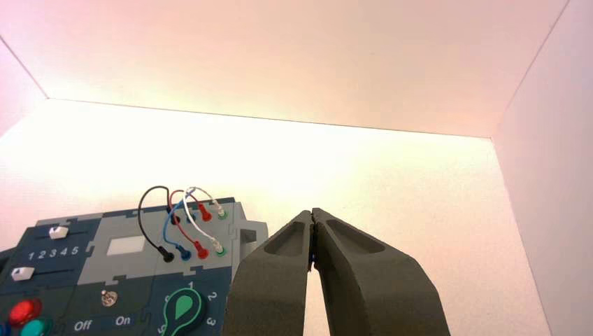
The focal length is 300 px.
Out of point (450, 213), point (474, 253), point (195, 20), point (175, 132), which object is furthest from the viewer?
point (175, 132)

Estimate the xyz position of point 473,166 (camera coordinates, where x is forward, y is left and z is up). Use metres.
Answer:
(0.549, -0.337, 0.005)

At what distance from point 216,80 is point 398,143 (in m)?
0.41

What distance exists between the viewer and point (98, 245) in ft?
1.34

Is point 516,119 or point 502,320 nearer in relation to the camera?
point 502,320

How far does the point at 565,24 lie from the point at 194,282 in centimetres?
61.8

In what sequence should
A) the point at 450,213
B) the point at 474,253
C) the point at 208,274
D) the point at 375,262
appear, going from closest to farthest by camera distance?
the point at 375,262
the point at 208,274
the point at 474,253
the point at 450,213

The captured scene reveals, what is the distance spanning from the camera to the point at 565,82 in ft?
1.33

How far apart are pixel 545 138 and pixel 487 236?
0.17 m

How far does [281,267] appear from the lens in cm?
7.8

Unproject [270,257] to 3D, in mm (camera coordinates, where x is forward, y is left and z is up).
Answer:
(84, 6, -25)

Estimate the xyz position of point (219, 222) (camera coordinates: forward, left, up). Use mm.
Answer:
(420, 102, -74)

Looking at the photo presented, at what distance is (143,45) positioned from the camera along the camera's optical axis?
61.3 centimetres

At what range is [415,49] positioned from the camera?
50.4 cm

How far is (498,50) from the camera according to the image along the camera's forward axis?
18.87 inches

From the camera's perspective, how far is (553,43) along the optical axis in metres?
0.44

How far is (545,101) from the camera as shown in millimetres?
443

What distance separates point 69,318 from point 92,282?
43mm

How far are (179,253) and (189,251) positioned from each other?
0.01 meters

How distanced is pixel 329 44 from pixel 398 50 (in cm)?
12.1

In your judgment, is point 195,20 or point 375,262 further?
point 195,20

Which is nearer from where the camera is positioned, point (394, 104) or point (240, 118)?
point (394, 104)

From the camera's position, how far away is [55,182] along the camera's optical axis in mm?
587
